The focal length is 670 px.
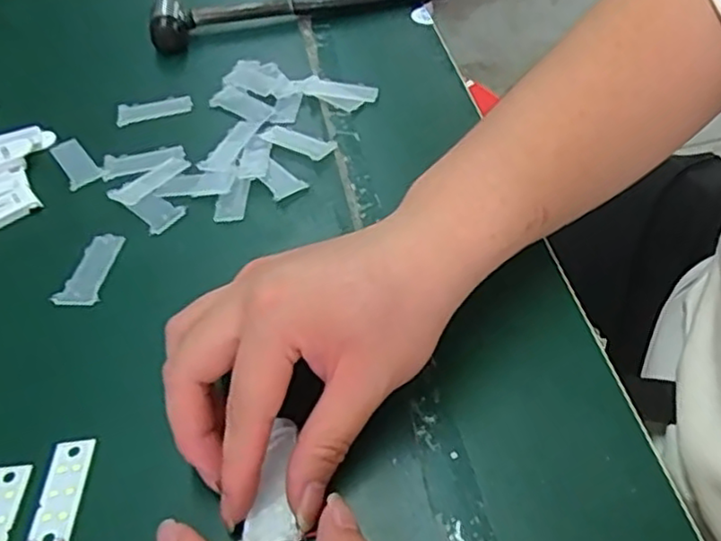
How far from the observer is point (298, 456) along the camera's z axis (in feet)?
0.885

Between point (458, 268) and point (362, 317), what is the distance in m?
0.047

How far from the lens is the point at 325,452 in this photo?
270 mm

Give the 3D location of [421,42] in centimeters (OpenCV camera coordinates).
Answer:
(4.9, -17.5, 51.1)

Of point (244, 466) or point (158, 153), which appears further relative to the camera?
point (158, 153)

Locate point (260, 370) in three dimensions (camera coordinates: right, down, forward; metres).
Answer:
(-0.036, 0.037, 0.263)

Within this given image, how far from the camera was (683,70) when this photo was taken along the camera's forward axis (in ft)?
1.066

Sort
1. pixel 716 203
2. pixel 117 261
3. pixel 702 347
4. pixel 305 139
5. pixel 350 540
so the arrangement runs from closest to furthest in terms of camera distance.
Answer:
pixel 350 540, pixel 702 347, pixel 117 261, pixel 305 139, pixel 716 203

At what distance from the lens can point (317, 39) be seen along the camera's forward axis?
531mm

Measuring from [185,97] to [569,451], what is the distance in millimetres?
356

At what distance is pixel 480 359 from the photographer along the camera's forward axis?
30.9 cm

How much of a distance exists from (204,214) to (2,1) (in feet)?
1.214

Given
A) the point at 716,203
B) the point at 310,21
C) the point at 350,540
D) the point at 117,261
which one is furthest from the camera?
the point at 310,21

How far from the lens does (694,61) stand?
0.325 meters

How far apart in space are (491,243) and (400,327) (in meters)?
0.056

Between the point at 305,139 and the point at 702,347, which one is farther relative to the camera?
the point at 305,139

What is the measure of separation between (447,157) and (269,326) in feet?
0.406

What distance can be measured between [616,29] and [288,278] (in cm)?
21.5

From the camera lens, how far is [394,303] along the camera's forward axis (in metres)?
0.269

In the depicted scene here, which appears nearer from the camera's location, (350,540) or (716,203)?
(350,540)

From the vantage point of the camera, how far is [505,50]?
191.3cm

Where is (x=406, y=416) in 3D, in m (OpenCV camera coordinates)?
(0.022, 0.064, 0.299)

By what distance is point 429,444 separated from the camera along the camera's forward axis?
0.948 ft
